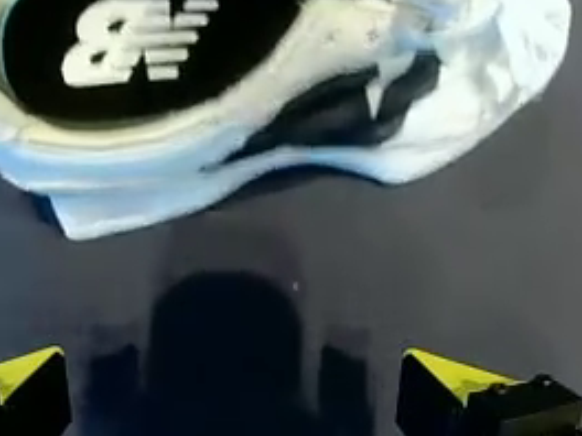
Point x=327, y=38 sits 0.116 meters from the camera.
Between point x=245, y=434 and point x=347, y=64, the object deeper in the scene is point x=245, y=434.
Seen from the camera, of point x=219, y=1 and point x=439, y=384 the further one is point x=219, y=1.
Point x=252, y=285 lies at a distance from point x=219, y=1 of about 0.123 meters.
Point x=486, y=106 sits 0.189 meters from the camera.
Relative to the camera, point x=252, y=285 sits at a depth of 0.209 meters.
